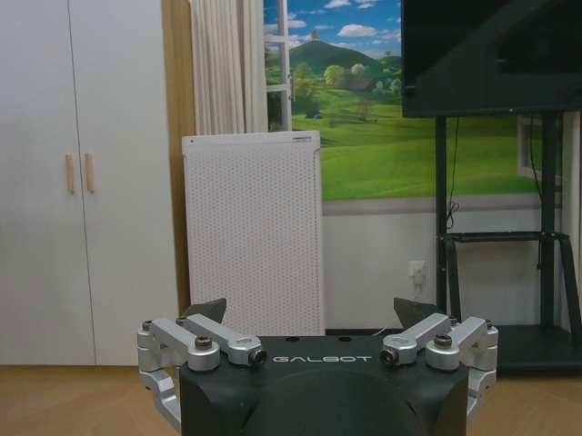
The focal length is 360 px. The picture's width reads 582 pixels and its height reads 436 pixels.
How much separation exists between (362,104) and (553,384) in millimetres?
1549

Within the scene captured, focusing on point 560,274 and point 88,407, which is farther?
point 560,274

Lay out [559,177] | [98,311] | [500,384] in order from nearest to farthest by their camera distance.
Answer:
[500,384] < [98,311] < [559,177]

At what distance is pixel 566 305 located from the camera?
1.796 meters

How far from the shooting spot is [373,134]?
190.8cm

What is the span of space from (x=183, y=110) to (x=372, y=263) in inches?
49.33

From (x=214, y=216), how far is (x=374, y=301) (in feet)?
3.416

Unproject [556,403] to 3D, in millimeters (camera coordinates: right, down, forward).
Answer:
(1003, 683, 1346)

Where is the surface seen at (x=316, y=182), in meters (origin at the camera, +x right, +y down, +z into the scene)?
(0.100, -0.167, 1.426)

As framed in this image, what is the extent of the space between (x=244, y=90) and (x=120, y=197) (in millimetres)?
814

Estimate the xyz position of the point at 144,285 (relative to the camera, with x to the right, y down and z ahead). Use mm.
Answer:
(-645, 270, 1555)

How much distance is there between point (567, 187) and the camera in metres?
1.756

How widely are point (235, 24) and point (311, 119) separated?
0.613 meters

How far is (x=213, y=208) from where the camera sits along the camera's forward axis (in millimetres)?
1465

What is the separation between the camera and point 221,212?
4.801 feet

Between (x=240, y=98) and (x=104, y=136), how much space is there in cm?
67.3

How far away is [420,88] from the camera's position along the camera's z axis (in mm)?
1620

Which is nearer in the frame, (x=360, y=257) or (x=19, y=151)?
(x=19, y=151)

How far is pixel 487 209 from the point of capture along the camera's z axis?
1.889 meters

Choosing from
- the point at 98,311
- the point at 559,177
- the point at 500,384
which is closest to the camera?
the point at 500,384

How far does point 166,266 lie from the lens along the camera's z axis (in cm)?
153.9

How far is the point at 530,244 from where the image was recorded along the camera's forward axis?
1878mm

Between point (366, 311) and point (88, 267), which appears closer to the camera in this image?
point (88, 267)
